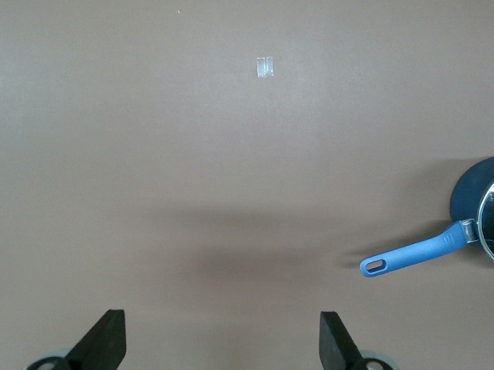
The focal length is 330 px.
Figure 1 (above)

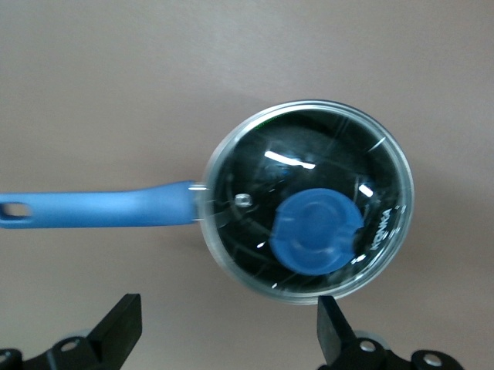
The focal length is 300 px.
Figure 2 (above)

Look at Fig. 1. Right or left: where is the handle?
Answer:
right
